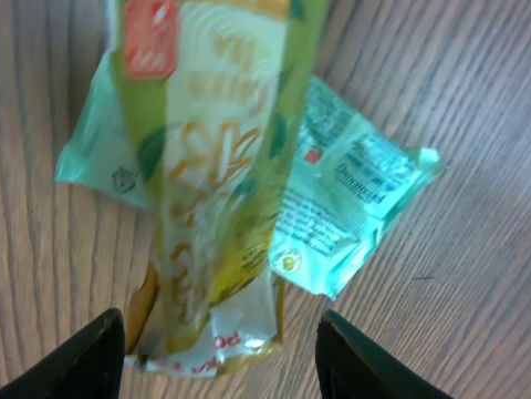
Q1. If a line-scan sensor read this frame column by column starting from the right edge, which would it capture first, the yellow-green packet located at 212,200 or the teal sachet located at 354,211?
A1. the teal sachet

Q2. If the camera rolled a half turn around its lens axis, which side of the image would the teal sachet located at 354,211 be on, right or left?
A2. left

